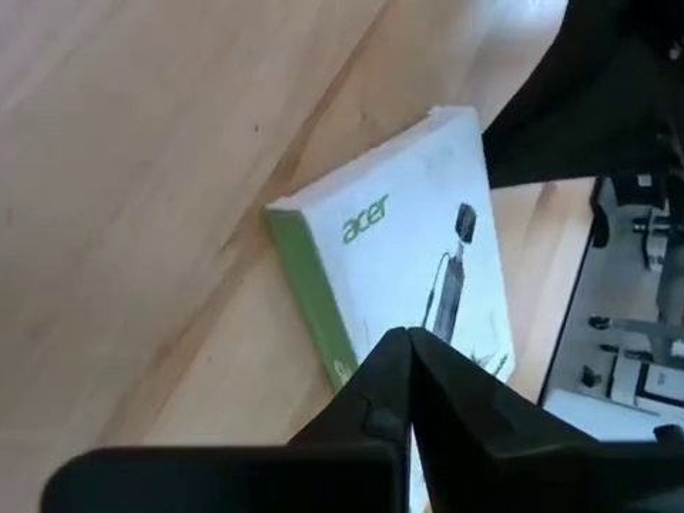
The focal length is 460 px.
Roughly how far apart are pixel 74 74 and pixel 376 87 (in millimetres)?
86

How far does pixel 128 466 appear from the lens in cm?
3.6

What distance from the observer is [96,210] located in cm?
8.9

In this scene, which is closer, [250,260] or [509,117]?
[250,260]

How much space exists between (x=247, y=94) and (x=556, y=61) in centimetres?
10.6

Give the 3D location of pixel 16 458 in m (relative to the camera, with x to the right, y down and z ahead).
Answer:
(-0.058, 0.036, 0.083)

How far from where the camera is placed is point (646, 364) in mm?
2909

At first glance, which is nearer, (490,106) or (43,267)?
(43,267)

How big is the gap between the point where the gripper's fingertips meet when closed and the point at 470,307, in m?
0.070

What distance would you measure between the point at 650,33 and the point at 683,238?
3954 millimetres

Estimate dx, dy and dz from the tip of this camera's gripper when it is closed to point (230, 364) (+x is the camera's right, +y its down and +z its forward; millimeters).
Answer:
(-42, 6, 5)

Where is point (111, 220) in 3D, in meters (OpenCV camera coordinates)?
(-0.045, -0.007, 0.091)

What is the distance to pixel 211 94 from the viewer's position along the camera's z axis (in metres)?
0.104

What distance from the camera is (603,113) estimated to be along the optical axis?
143 millimetres

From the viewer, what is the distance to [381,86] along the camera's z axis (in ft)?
0.479

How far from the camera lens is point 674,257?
320.9cm

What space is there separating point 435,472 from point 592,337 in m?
3.262

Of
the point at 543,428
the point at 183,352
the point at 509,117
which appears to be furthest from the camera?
the point at 509,117

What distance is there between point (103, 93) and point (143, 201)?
0.021 metres

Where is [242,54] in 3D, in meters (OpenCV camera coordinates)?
(-0.023, -0.047, 0.109)

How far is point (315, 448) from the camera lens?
0.035 meters

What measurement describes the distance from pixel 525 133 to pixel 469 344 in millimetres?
79

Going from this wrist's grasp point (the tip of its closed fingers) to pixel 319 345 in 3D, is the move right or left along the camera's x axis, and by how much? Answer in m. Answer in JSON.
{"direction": "left", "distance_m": 0.021}

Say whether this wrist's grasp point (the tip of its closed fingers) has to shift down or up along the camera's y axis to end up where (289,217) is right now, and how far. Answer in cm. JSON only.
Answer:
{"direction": "up", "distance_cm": 3.0}

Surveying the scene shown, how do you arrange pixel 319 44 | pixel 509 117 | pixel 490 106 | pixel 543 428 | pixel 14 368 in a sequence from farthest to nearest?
pixel 490 106 > pixel 509 117 > pixel 319 44 > pixel 14 368 > pixel 543 428

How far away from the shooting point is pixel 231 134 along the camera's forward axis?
108 mm
